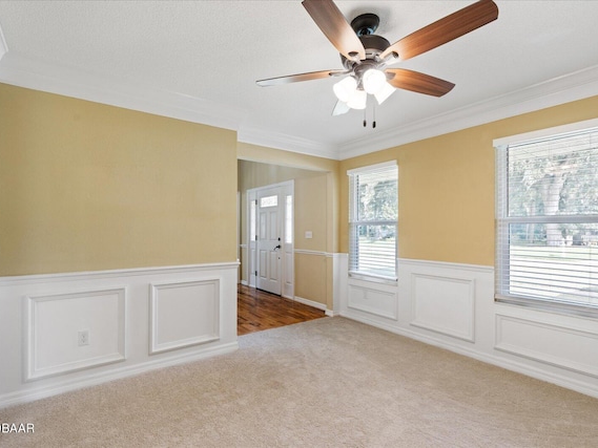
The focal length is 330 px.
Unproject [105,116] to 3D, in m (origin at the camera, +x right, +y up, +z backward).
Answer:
(-1.61, 0.89, -2.64)

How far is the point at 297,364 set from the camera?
9.87 ft

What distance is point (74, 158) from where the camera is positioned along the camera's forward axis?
2.49 meters

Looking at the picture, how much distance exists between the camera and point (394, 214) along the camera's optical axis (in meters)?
4.13

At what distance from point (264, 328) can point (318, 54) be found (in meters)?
3.12

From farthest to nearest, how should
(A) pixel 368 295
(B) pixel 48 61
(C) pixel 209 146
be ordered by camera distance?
(A) pixel 368 295, (C) pixel 209 146, (B) pixel 48 61

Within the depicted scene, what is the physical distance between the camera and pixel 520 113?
9.77 ft

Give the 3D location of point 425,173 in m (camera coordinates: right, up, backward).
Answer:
(1.41, 0.57, -3.72)

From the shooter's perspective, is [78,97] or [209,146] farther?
[209,146]

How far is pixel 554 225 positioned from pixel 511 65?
53.2 inches

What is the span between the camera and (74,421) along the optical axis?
2064 mm

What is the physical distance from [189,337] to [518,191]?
3319 millimetres

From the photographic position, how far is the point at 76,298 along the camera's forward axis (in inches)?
98.1

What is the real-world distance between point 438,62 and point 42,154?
2.98 meters

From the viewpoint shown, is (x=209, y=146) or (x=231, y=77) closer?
(x=231, y=77)

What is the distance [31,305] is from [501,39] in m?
3.69

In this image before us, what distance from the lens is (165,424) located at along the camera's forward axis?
6.78 feet

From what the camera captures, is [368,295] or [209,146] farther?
[368,295]

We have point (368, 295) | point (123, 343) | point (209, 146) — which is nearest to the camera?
point (123, 343)

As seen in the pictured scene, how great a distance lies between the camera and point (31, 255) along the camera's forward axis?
2.32 m

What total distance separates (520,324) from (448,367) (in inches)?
29.1

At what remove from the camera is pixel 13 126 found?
7.43 feet

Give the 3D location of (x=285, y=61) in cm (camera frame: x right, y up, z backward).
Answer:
(-10, 115, -231)
